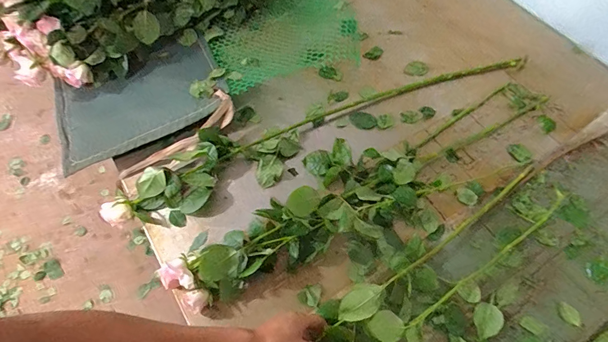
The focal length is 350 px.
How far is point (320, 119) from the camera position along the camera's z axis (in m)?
0.701

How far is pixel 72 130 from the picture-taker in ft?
2.166

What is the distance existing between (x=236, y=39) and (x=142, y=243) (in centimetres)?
92.5

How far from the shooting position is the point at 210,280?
0.513m

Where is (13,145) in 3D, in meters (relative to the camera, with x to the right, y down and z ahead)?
(-1.242, -0.111, 1.497)

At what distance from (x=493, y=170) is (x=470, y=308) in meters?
0.254

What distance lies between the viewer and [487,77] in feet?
2.442

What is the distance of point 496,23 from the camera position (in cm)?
81.7

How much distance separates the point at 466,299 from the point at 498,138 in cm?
31.6

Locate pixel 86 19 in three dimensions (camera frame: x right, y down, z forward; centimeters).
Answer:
(-41.2, -28.8, 66.4)

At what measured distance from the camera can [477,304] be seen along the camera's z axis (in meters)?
0.539

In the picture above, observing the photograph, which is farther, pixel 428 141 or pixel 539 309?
pixel 428 141

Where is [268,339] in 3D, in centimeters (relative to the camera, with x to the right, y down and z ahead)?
(-4.3, 20.5, 42.5)

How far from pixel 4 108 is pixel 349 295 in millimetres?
1788

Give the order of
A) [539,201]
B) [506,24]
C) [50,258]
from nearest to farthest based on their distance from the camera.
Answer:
[539,201]
[506,24]
[50,258]

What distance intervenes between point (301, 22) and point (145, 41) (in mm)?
337

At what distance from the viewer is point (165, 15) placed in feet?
2.453

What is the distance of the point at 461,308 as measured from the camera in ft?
1.773

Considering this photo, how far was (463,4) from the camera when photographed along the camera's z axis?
83.0 centimetres

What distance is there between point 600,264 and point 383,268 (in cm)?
34.9

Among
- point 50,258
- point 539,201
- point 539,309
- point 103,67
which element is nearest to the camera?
point 539,309

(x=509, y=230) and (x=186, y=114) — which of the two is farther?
(x=186, y=114)

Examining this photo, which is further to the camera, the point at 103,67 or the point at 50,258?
the point at 50,258
